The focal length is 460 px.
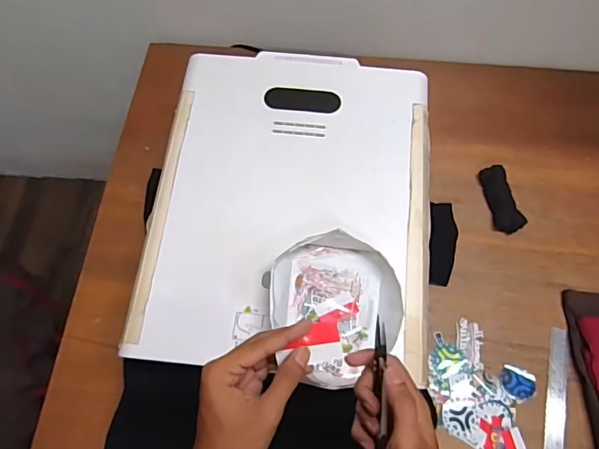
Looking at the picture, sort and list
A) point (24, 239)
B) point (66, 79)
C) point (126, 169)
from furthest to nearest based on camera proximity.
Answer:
point (66, 79) > point (24, 239) > point (126, 169)

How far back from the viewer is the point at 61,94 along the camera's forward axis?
2019 mm

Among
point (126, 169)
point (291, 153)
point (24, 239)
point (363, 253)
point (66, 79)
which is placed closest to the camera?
point (363, 253)

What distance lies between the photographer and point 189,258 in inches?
25.68

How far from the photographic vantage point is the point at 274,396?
38.5 centimetres

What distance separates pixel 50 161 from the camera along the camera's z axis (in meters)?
2.086

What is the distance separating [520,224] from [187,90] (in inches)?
24.89

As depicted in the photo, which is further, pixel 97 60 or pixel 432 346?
pixel 97 60

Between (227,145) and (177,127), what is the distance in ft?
0.299

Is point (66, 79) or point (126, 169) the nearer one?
point (126, 169)

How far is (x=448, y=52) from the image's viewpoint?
109.6 cm

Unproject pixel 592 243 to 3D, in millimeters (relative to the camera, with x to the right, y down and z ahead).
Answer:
(549, 36, 867)

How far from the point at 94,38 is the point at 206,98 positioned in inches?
61.31

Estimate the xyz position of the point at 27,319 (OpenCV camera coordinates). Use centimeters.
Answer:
(-59.8, 20.9, 101.6)

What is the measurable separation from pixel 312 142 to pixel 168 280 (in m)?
0.300

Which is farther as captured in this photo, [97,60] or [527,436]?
[97,60]

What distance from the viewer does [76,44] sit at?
196.8cm

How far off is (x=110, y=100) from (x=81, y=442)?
1772 millimetres

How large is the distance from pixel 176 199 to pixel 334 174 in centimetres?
23.9

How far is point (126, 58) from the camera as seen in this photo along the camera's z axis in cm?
209.7

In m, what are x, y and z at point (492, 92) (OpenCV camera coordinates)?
(0.427, -0.294, 1.025)

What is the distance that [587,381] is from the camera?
728 millimetres

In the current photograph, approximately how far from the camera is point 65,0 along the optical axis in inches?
72.57
